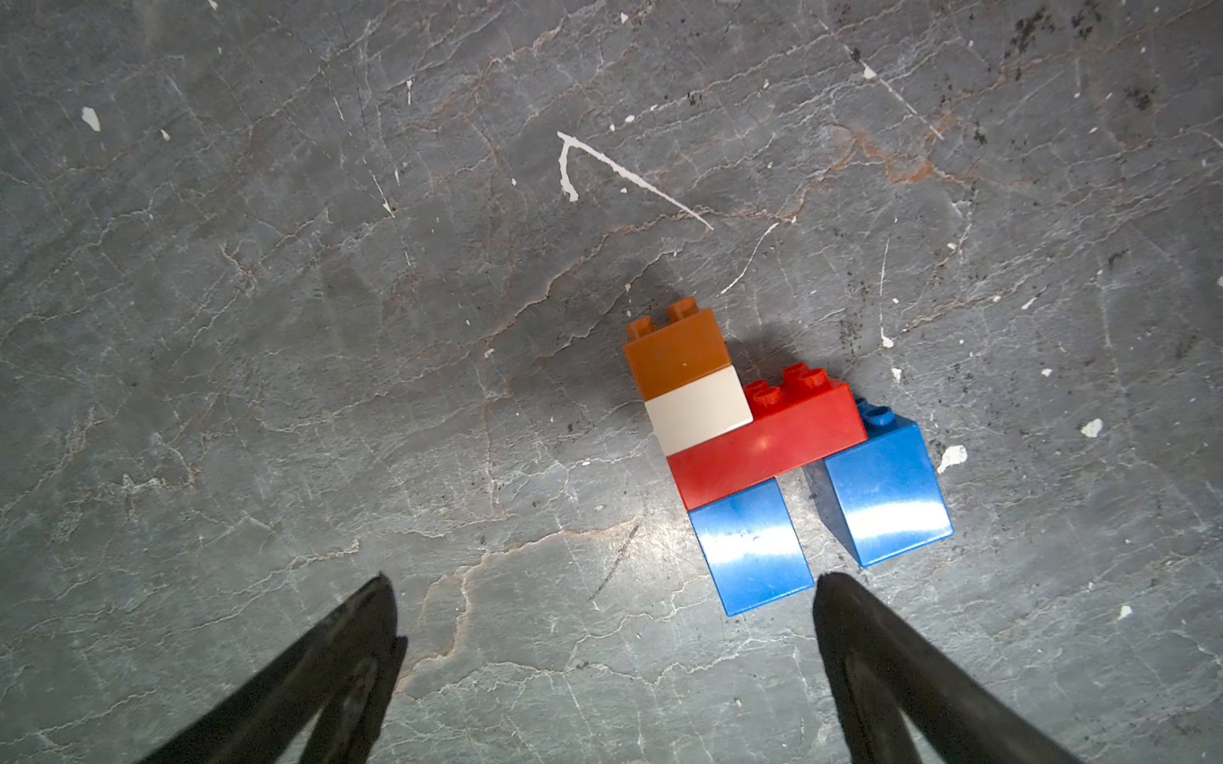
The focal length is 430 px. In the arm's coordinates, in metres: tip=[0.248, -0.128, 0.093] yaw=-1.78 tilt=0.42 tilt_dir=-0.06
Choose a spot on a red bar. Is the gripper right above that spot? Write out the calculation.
Red bar: at (809, 423)
Spot straight below the gripper: (624, 487)
Error right in the picture ≈ 0.060 m
Error up in the picture ≈ 0.031 m
Picture right, in the arm's axes = (cos(yaw), sin(yaw)) = (cos(-1.78), sin(-1.78)) = (-0.208, -0.978)
Picture up, in the arm's axes = (-sin(yaw), cos(yaw)) = (0.978, -0.208)
Move = error right × picture right + error up × picture up = 0.060 × (-0.208, -0.978) + 0.031 × (0.978, -0.208) = (0.018, -0.065) m
Target = tip + move = (0.248, -0.128) + (0.018, -0.065) = (0.266, -0.193) m
Distance to move = √(0.018² + (-0.065)²) = 0.067 m
Lined up (within 0.02 m)? 0.067 ≥ 0.02, so no
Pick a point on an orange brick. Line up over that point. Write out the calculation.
Orange brick: at (672, 354)
Spot straight below the gripper: (624, 487)
Error right in the picture ≈ 0.017 m
Error up in the picture ≈ 0.052 m
Picture right, in the arm's axes = (cos(yaw), sin(yaw)) = (cos(-1.78), sin(-1.78)) = (-0.208, -0.978)
Picture up, in the arm's axes = (-sin(yaw), cos(yaw)) = (0.978, -0.208)
Move = error right × picture right + error up × picture up = 0.017 × (-0.208, -0.978) + 0.052 × (0.978, -0.208) = (0.047, -0.027) m
Target = tip + move = (0.248, -0.128) + (0.047, -0.027) = (0.295, -0.155) m
Distance to move = √(0.047² + (-0.027)²) = 0.054 m
Lined up before the move (within 0.02 m)? 0.054 ≥ 0.02, so no
